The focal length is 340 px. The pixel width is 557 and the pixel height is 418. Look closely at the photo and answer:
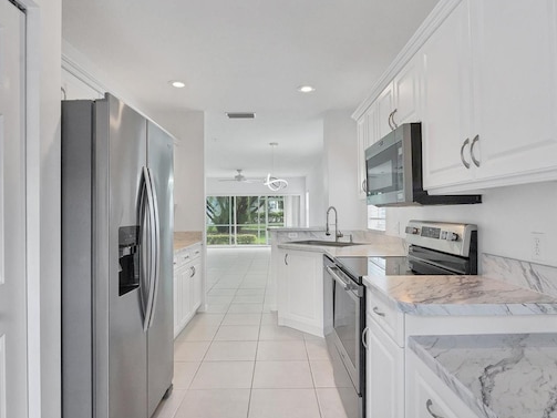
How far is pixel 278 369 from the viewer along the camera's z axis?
2685 mm

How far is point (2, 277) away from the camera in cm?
126

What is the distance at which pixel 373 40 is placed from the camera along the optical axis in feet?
8.60

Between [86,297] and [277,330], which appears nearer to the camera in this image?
[86,297]

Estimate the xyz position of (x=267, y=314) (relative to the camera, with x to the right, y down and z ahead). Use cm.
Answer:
(-14, 134, 424)

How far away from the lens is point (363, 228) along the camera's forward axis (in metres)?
4.22

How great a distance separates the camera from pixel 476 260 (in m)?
1.77

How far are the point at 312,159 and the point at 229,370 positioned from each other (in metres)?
6.31

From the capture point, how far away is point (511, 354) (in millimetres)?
1013

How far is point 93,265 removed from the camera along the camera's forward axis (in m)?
1.55

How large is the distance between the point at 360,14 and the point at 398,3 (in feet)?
0.79

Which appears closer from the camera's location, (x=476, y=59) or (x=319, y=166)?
(x=476, y=59)

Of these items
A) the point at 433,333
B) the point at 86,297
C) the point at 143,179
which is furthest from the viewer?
the point at 143,179

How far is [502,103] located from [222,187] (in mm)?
11501

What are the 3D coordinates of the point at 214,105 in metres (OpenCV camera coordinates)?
(-0.79, -1.26, 4.17)

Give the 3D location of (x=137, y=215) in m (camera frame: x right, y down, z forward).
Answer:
(-0.75, 0.04, 1.80)

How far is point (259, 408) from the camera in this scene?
2.14 metres

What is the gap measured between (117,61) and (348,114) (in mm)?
2747

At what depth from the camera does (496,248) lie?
166cm

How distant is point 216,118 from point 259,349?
3.11 m

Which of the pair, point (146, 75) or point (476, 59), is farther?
point (146, 75)

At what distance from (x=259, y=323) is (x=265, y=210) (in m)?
9.05

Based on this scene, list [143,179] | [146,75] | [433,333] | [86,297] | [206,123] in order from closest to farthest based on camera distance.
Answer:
[433,333] < [86,297] < [143,179] < [146,75] < [206,123]
